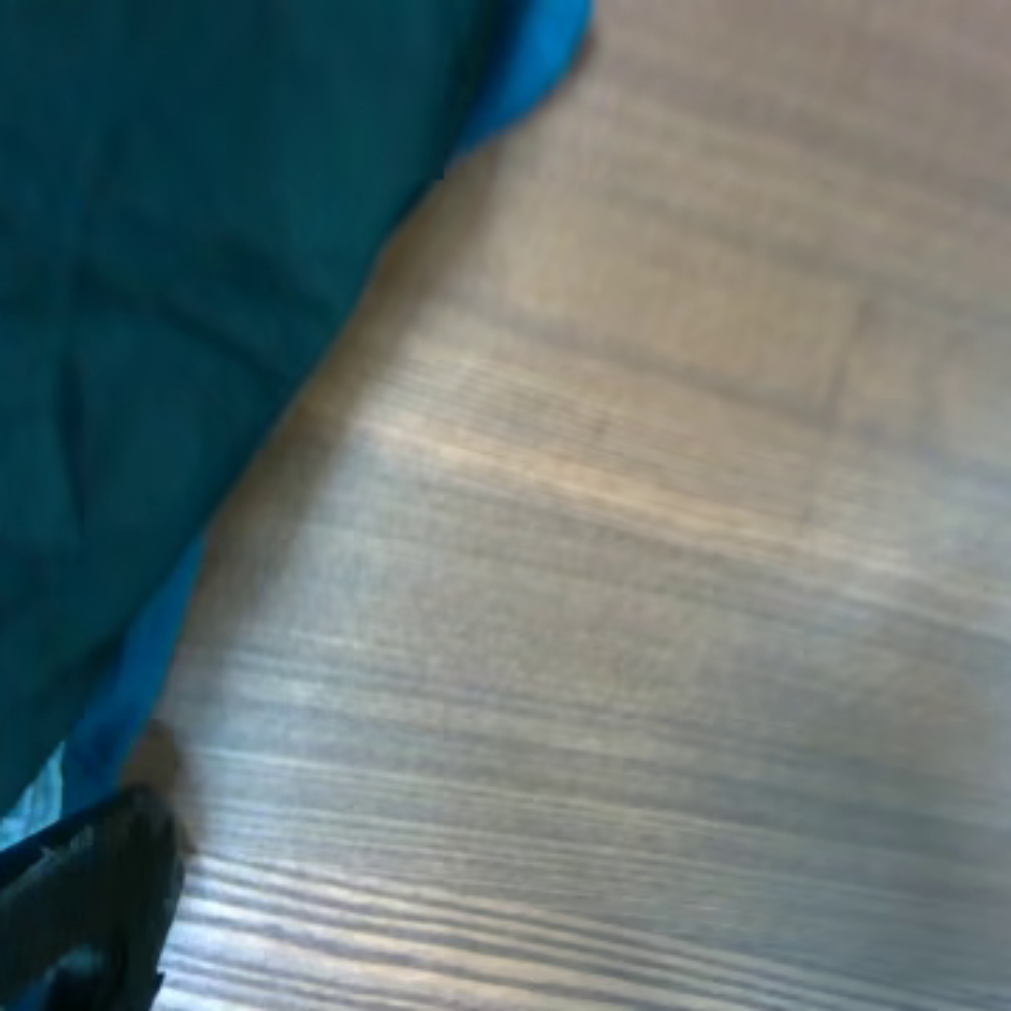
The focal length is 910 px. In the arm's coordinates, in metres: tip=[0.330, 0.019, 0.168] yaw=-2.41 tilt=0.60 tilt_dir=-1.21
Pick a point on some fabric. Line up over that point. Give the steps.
Fabric: pixel (71, 195)
Going straight down, the gripper lands at: (473, 676)
Offset right in the picture ≈ -0.101 m
Offset up in the picture ≈ 0.115 m
Picture right, in the arm's axes = (cos(yaw), sin(yaw)) = (cos(-2.41), sin(-2.41)) = (-0.744, -0.668)
Picture up, in the arm's axes = (-sin(yaw), cos(yaw)) = (0.668, -0.744)
Move = offset right · picture right + offset up · picture up = -0.101 · (-0.744, -0.668) + 0.115 · (0.668, -0.744) = (0.152, -0.018) m
New position = tip + move = (0.330, 0.019) + (0.152, -0.018) = (0.482, 0.001) m
Length of the move = √(0.152² + (-0.018)²) = 0.153 m
Lined up already (within 0.02 m)? 0.153 ≥ 0.02, so no
